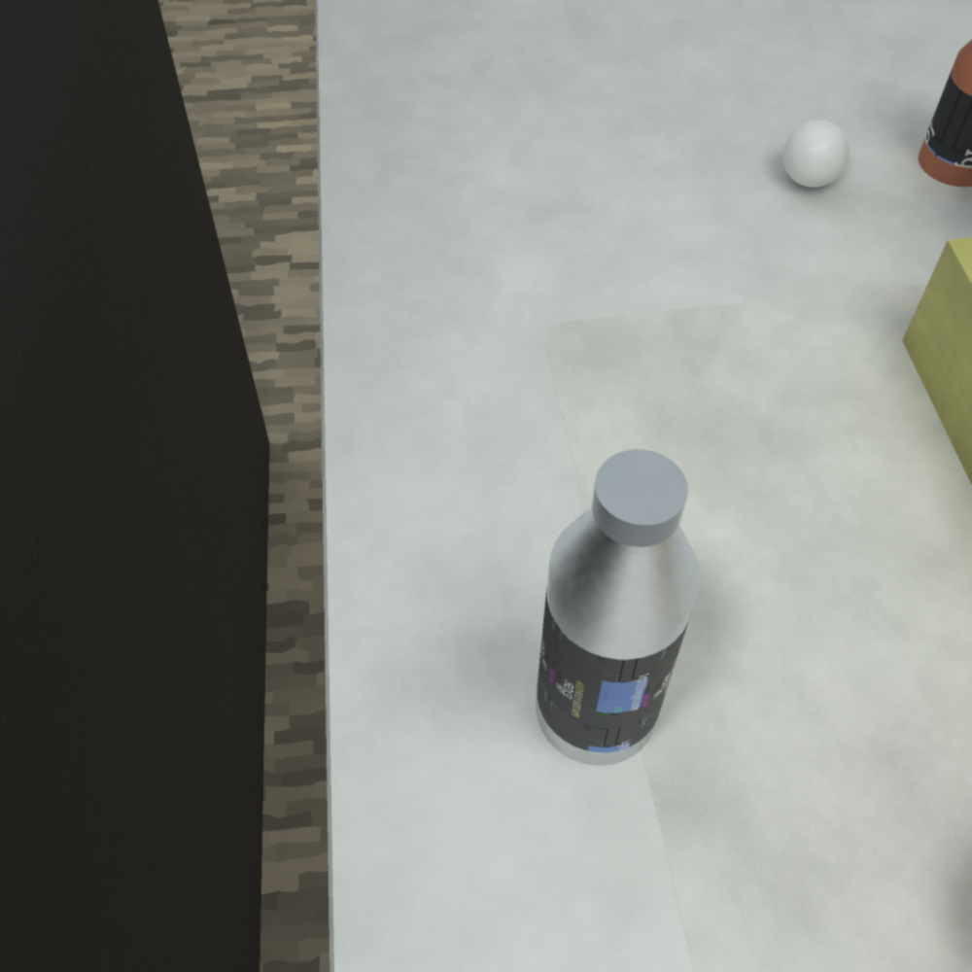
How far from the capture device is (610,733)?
456 mm

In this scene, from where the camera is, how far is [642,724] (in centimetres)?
45.9

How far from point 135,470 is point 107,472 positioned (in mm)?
68

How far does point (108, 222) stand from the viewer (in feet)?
2.36

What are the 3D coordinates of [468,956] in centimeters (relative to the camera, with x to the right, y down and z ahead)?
(-0.7, 18.5, 44.0)

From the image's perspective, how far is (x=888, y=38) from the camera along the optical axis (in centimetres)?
79.9

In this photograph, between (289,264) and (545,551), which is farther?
(289,264)

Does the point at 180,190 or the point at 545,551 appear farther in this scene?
the point at 180,190

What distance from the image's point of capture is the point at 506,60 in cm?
78.2

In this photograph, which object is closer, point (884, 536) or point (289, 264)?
point (884, 536)

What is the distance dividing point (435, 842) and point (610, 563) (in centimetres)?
16.6

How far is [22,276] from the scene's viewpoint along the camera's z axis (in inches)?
21.69

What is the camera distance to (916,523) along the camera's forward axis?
0.56 m

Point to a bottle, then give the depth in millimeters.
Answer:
[616,611], 383 millimeters

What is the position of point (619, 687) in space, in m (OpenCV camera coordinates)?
(0.050, 0.076, 0.421)

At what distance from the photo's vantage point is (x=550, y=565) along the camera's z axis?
0.40 meters

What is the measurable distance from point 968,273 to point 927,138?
0.19m

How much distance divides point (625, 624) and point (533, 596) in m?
0.15
